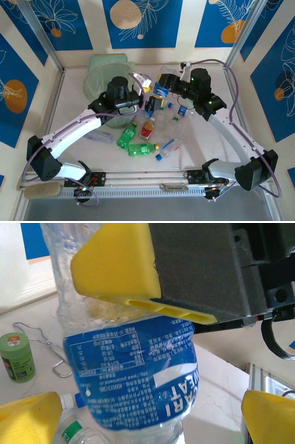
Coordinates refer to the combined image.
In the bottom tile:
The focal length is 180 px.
Is the fingertip distance to the olive cylinder at (16, 356) shorter than 0.76 m?
=> Yes
